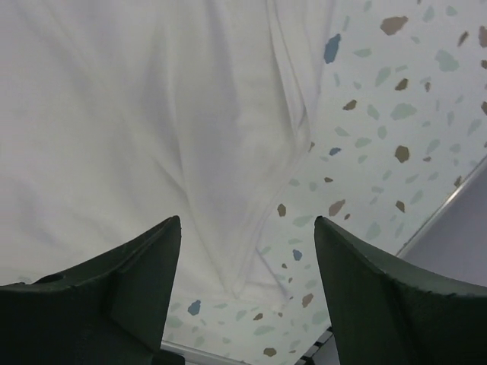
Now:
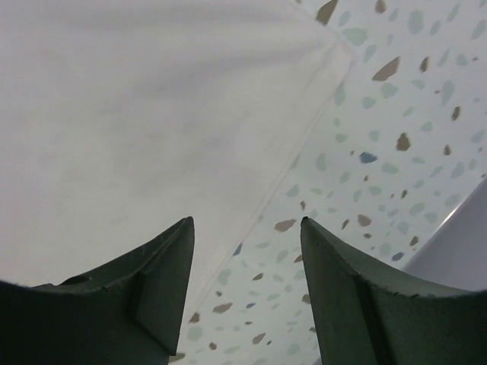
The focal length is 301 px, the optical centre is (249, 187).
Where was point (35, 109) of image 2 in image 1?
out of view
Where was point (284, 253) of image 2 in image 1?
[385, 72]
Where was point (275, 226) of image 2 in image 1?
[382, 23]
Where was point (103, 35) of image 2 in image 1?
out of view
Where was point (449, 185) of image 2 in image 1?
out of view
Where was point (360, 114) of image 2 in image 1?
out of view
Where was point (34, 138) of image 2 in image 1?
out of view
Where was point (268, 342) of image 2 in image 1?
[347, 216]
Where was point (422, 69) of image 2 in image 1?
out of view
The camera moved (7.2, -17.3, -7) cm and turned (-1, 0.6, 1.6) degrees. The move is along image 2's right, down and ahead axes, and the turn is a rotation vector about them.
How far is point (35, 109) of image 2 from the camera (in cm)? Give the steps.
Match in image 1: out of view, so can't triangulate
Depth ≈ 21.1 cm
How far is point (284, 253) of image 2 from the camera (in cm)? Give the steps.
Match in image 1: (385, 72)
Lens distortion: small
With the camera's turn undone = (385, 72) rotated by (1, -0.6, -1.6) degrees = (379, 63)
Shift in y = 63 - 253 = -190 px
Pixels from centre = 63 - 187 = -124 px
Depth = (focal length × move down - pixels from centre × move ahead) / shift = (301 × (-17.3) - (-124) × (-7)) / (-190) = (-5207.3 - 868) / (-190) = -6075.3 / (-190) = 32.0 cm
